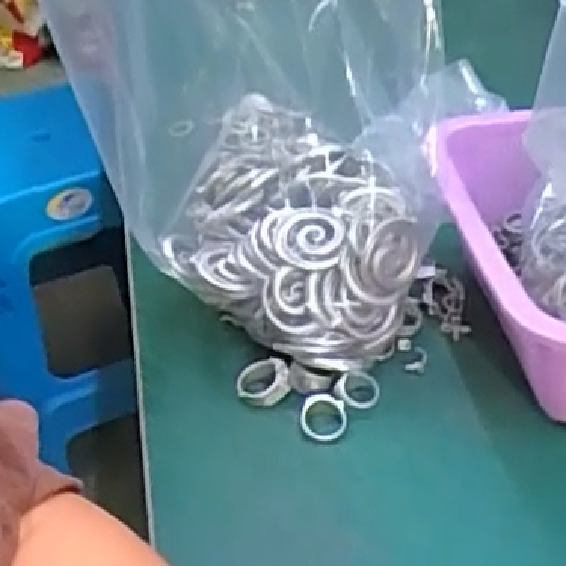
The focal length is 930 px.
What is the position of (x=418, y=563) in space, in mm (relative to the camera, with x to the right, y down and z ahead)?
(61, 127, 408)

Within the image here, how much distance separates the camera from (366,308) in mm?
481

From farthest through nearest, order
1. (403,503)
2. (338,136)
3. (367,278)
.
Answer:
(338,136) → (367,278) → (403,503)

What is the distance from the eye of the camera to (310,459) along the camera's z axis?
454mm

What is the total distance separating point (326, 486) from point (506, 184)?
0.846ft

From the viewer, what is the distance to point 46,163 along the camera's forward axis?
1218mm

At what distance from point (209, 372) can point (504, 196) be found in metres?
0.237

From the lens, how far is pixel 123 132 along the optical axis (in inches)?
20.64

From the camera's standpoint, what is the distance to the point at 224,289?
1.642 feet

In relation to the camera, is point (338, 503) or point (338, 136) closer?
point (338, 503)

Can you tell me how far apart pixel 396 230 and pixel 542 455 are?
0.439 feet

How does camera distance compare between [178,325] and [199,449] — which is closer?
[199,449]

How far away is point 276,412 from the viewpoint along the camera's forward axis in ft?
1.568

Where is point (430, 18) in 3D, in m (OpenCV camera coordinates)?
(0.071, -0.125, 0.457)

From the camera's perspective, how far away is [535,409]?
47.4 cm

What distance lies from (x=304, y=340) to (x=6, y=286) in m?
0.792

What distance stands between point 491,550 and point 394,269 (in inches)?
6.00

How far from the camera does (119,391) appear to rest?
128.8 centimetres

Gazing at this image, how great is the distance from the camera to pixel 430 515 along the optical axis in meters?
0.425

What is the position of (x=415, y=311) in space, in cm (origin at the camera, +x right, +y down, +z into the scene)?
(7.7, 1.7, 54.0)

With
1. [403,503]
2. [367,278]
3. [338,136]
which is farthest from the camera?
[338,136]

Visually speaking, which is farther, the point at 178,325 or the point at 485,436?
the point at 178,325

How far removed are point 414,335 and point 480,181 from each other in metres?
0.142
